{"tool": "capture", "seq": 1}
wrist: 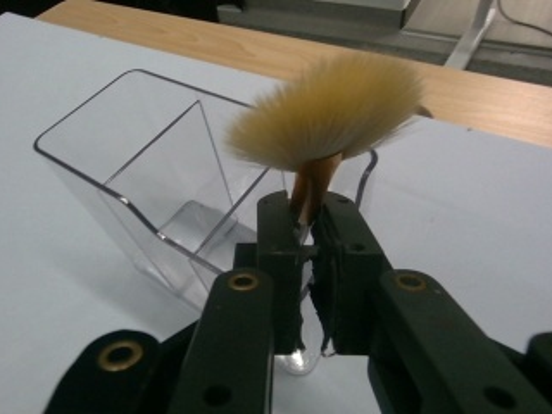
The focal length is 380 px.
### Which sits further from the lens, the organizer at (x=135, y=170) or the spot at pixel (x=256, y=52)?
spot at pixel (x=256, y=52)

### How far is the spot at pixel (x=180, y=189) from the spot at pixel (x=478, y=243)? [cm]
16.8

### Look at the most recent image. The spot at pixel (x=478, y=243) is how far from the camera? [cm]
21.5

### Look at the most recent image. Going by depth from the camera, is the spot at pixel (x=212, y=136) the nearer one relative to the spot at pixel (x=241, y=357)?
no

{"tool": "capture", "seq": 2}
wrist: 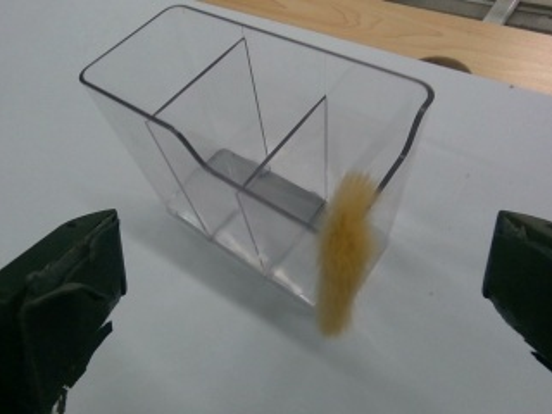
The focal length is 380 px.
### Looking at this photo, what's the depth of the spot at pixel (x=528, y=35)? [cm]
31.6

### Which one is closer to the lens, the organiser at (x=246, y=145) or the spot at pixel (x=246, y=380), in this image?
spot at pixel (x=246, y=380)

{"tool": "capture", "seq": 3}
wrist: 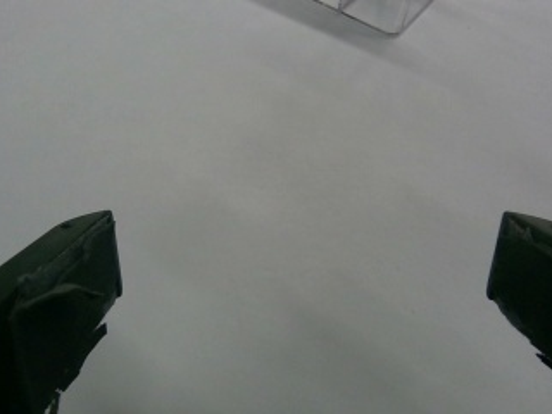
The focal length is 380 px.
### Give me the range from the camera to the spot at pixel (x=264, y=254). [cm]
17.6

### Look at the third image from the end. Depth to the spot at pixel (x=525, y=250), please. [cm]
21.0

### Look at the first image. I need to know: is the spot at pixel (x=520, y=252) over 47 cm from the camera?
no

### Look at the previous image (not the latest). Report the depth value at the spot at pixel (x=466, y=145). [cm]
23.6

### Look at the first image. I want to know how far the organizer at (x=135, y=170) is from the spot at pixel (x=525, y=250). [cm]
20.7

